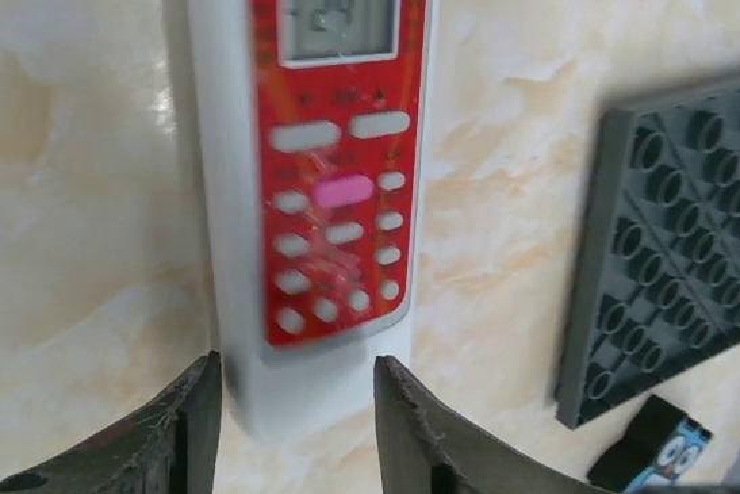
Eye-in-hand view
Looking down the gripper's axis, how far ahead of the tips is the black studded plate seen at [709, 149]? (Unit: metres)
Close to 0.088 metres.
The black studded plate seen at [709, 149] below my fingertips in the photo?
No.
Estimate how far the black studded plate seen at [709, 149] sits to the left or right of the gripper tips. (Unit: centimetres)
Estimate: 14.4 centimetres to the right.
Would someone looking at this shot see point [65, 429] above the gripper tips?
No.
